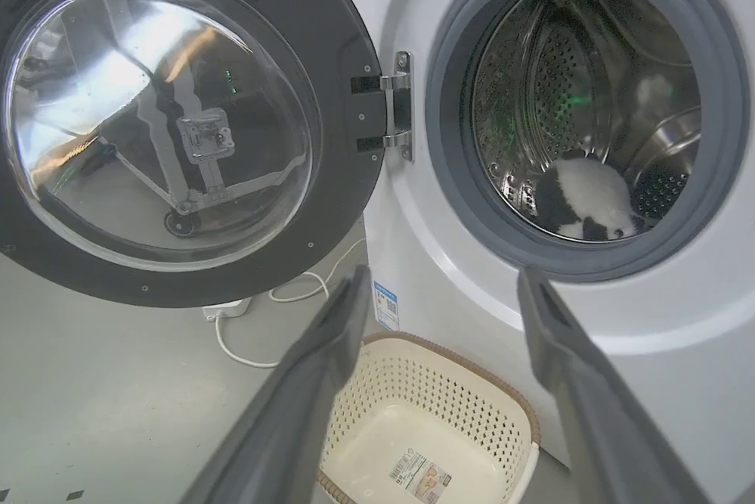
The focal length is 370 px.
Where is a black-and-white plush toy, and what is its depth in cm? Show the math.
Location: (584, 210)
Opposite edges: (535, 199), (629, 199)
Apparent span = 629 − 535 = 94 px
Physical span ≈ 14.9 cm
Depth = focal length × physical span / apparent span = 370 × 14.9 / 94 = 58.6 cm
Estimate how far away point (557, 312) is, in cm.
8.9
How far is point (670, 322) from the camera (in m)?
0.360
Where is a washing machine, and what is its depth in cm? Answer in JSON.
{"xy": [188, 121], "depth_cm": 36.2}
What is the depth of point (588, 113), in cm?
69.1
